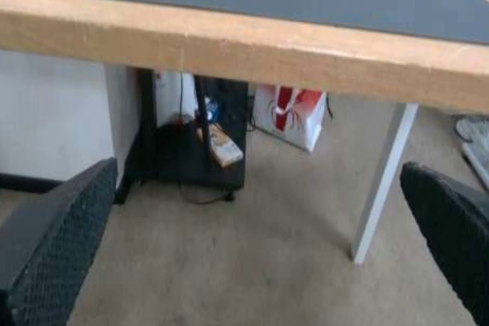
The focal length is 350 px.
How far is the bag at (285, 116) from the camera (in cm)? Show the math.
Physical span: about 29.0 cm
Edges: (253, 111), (321, 122)
Span in the image = sqrt((321 - 253)^2 + (122 - 111)^2) = 69 px
Depth = focal length * physical span / span in the image = 350 * 29.0 / 69 = 147.1 cm
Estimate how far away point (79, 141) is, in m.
1.06
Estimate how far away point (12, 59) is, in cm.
95.1
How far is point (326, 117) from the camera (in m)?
1.64
